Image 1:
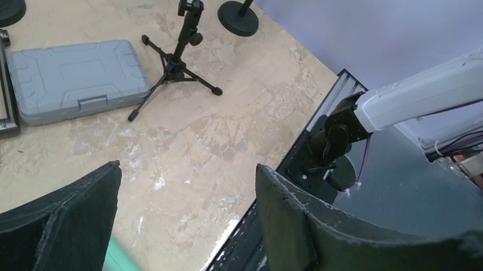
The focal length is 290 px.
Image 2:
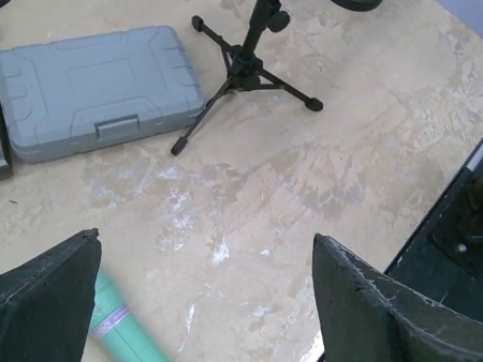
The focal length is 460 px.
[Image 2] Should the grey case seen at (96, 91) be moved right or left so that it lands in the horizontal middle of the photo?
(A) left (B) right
(B)
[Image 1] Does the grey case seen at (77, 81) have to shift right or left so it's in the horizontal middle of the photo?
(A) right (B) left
(A)
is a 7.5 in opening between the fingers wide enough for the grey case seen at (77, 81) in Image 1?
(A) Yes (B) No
(A)
